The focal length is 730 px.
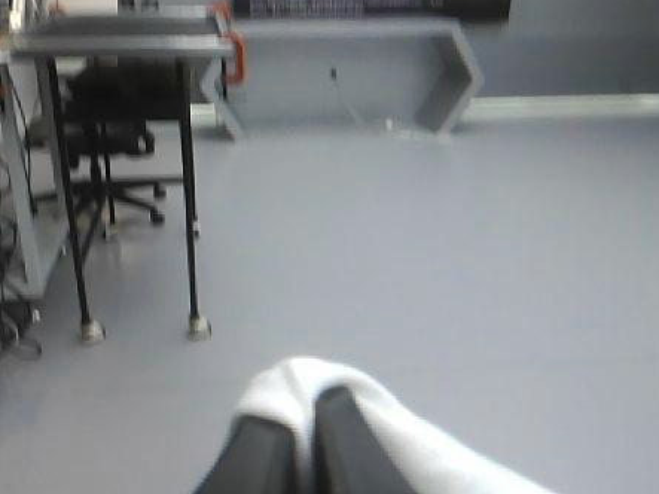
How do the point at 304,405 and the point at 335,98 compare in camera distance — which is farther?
the point at 335,98

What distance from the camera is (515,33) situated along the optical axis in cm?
359.5

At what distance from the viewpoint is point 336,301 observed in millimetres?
2124

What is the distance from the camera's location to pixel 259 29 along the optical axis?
11.068 ft

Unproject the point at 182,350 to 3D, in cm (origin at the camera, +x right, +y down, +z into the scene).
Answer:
(-39.0, 27.5, 193.7)

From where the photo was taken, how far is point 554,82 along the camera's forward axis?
146.99 inches

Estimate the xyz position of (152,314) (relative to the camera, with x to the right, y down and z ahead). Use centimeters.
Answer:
(-51.4, 19.7, 212.0)

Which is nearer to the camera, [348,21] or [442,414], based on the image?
[442,414]

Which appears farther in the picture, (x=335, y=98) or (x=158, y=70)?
(x=335, y=98)

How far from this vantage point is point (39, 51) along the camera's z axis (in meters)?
1.640

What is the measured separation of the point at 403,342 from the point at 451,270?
1.629 ft

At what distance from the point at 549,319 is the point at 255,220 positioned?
43.94 inches

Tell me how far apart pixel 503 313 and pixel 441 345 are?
0.275 m

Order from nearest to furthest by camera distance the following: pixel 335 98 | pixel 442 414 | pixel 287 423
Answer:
pixel 287 423 → pixel 442 414 → pixel 335 98

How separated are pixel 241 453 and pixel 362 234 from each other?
2509mm

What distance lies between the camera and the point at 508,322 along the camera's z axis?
204.1 centimetres

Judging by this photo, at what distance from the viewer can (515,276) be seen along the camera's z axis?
2.314 metres

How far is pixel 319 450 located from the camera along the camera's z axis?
9.6 cm

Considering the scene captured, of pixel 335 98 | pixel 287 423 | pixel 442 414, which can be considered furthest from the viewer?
pixel 335 98

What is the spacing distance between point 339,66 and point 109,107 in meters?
1.782

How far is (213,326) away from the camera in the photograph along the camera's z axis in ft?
6.501

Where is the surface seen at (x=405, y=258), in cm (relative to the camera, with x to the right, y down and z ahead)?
(24.7, 3.6, 240.8)

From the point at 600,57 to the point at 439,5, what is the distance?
2.897 ft
